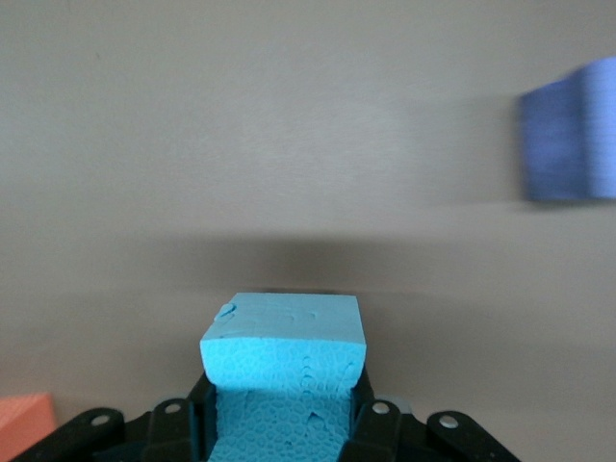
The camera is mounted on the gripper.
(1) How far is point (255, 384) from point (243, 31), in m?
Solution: 0.188 meters
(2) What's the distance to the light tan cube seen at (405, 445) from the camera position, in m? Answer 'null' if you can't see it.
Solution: null
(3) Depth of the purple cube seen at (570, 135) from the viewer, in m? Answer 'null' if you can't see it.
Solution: 0.173 meters
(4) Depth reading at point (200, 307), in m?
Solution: 0.229 meters
